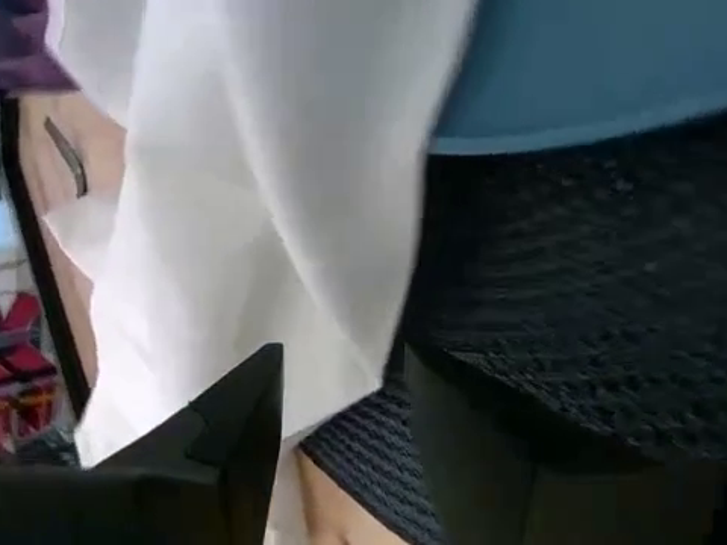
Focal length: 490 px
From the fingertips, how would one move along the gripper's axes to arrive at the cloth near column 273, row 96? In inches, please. left by 0.7, then up by 2.2, then forward by 0.7
